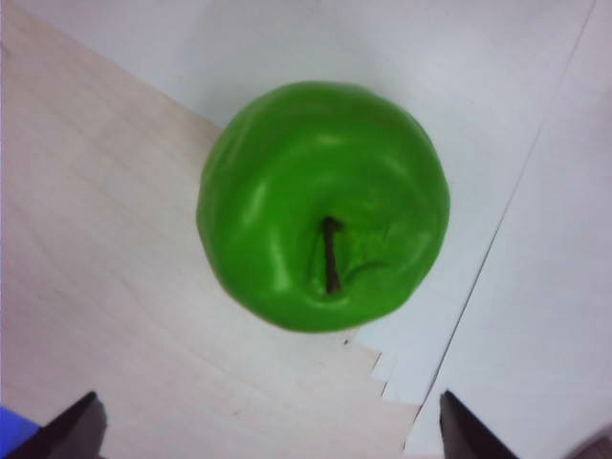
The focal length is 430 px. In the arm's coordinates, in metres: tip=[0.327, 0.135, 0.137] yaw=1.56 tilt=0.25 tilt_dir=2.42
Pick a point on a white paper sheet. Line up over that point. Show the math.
White paper sheet: pixel (535, 288)
Spot straight below the gripper: (263, 309)
Offset right in the image ≈ 0.144 m
Offset up in the image ≈ -0.039 m, ignoring height (the point only appears above the landing spot because of the viewpoint)
Image right, in the arm's axes = (cos(yaw), sin(yaw)) = (cos(1.56), sin(1.56)) = (0.011, 1.000)
Image up, in the arm's axes = (-sin(yaw), cos(yaw)) = (-1.000, 0.011)
Move = offset right × image right + offset up × image up = 0.144 × (0.011, 1.000) + (-0.039) × (-1.000, 0.011) = (0.041, 0.144) m
New position = tip + move = (0.327, 0.135) + (0.041, 0.144) = (0.368, 0.279) m
Distance to move = √(0.041² + 0.144²) = 0.150 m
Lined up before the move (within 0.02 m)? 0.150 ≥ 0.02, so no
